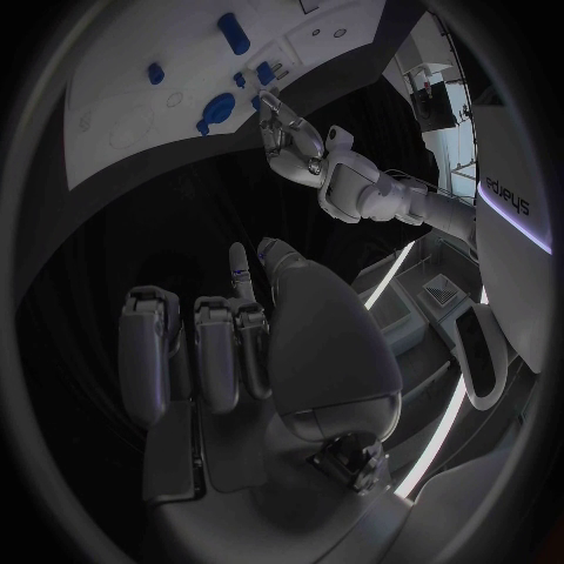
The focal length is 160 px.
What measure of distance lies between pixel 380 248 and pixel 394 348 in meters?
1.500

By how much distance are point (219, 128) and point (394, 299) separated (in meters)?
2.885

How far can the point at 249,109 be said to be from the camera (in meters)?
0.292

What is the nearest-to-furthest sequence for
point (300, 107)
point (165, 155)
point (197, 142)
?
1. point (165, 155)
2. point (197, 142)
3. point (300, 107)

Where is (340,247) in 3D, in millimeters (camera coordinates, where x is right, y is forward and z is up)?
(466, 1125, 204)

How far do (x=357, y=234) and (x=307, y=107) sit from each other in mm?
858

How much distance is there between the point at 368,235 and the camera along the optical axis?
1.132m

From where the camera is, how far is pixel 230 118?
11.03 inches

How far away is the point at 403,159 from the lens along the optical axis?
3.135 ft

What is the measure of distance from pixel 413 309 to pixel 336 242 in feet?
6.866

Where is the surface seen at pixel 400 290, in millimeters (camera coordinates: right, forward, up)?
(2124, 2268, -137)

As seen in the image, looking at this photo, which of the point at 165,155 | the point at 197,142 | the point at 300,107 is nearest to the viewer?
the point at 165,155

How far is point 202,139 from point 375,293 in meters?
1.988

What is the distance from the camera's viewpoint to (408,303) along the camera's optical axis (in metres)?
2.090

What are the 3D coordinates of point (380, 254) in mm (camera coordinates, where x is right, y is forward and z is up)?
(928, 1256, 195)

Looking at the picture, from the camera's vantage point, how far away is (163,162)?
0.256 m

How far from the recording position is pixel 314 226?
38.07 inches

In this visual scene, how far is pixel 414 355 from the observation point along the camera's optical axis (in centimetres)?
188.5

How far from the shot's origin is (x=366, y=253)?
1.226 m

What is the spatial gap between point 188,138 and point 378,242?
140.2 cm

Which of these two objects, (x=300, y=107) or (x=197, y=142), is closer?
(x=197, y=142)
